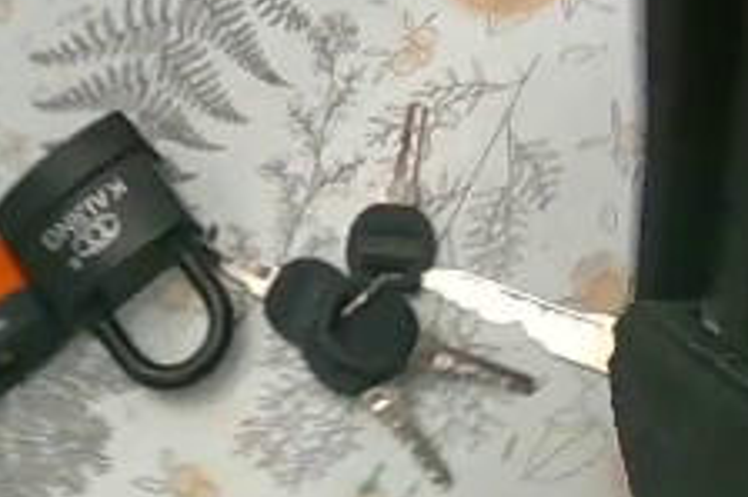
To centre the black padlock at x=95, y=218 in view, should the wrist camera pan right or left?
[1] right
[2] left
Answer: [2] left
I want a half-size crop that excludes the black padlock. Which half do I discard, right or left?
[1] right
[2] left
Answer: [2] left
